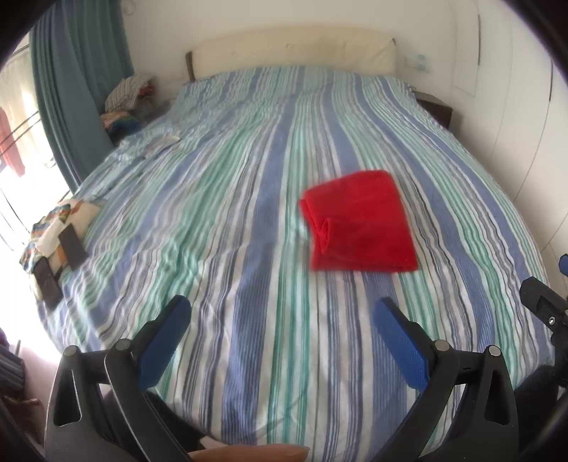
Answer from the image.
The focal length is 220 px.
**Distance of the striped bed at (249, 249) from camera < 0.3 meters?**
No

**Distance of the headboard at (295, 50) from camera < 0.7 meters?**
No

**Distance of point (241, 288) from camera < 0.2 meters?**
No

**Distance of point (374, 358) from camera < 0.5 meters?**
Yes

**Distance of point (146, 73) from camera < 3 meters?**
Yes

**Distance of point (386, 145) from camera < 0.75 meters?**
Yes

